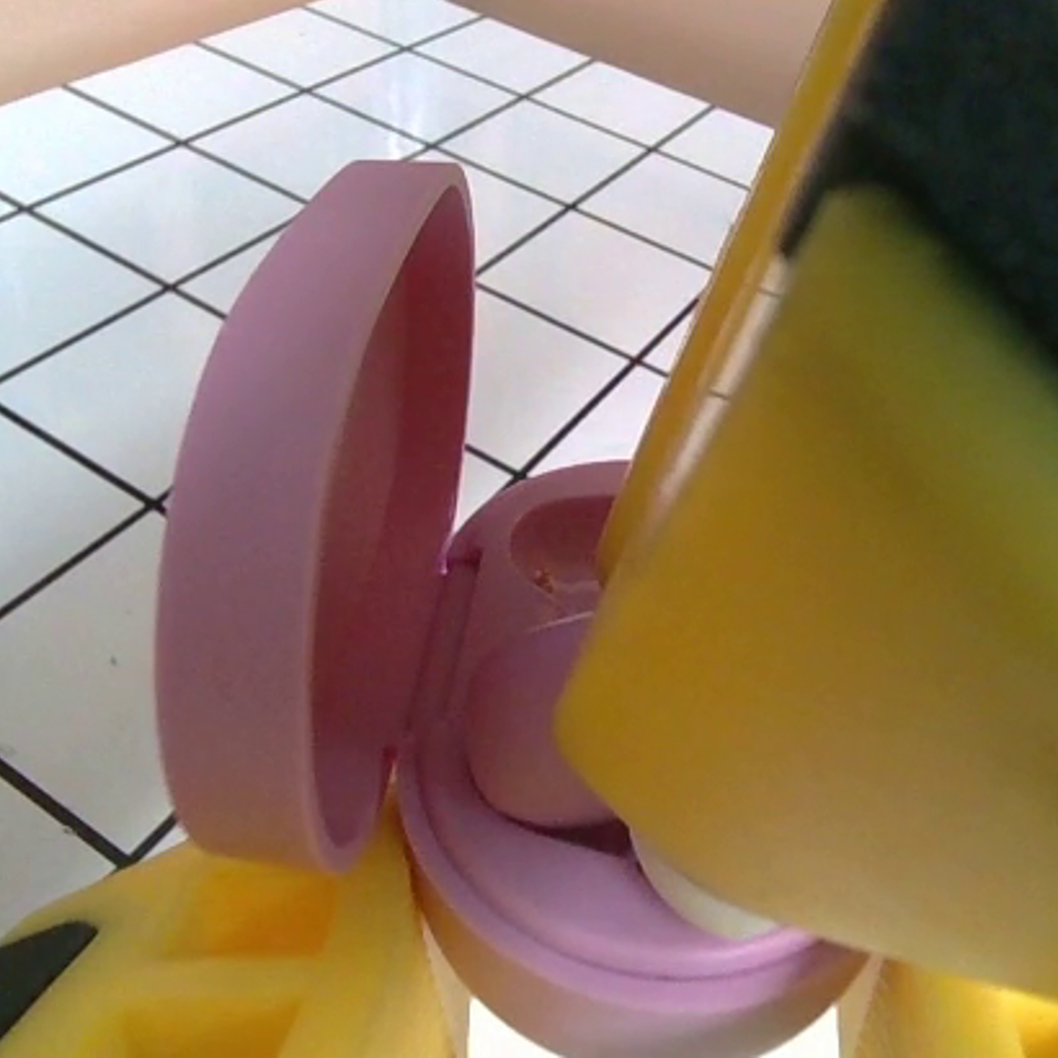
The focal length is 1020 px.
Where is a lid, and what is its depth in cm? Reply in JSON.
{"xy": [323, 445], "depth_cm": 5.6}
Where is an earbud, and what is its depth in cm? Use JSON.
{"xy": [522, 775], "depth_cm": 6.7}
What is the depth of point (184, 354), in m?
0.447
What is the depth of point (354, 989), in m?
0.055
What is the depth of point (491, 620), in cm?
8.4
